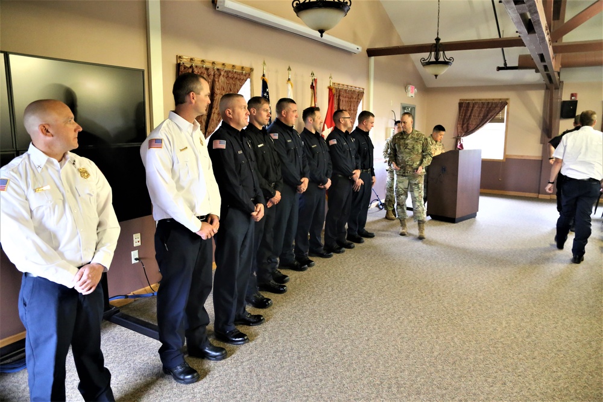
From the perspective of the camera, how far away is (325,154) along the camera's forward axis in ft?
15.1

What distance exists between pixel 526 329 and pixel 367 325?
1.18m

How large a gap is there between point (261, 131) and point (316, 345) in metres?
1.85

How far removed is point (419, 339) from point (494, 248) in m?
2.79

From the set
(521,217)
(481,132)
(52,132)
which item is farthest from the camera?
(481,132)

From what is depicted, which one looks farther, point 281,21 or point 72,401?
point 281,21

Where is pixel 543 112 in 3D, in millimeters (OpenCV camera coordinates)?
(5234, -1921, 8977)

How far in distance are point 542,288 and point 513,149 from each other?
21.1ft

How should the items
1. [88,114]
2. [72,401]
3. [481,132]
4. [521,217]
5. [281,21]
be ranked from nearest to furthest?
[72,401], [88,114], [281,21], [521,217], [481,132]

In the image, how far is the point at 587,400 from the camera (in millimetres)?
2309

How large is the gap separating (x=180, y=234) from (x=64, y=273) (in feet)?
2.24

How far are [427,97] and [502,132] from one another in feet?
6.31

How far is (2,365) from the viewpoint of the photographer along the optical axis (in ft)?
8.23

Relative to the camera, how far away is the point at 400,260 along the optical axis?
4703 mm

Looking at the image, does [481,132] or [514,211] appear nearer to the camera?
[514,211]

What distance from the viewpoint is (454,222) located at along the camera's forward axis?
6484mm

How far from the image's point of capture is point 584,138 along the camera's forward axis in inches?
174

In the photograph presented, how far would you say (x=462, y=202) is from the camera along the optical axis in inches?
257

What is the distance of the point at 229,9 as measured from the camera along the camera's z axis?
4332mm

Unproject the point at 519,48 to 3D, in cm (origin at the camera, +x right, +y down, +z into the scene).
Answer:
(425, -298, 808)

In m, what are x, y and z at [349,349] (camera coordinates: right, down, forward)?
(0.32, 1.00, 2.80)

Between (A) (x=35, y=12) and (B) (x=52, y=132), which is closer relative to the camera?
(B) (x=52, y=132)

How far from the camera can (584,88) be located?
332 inches
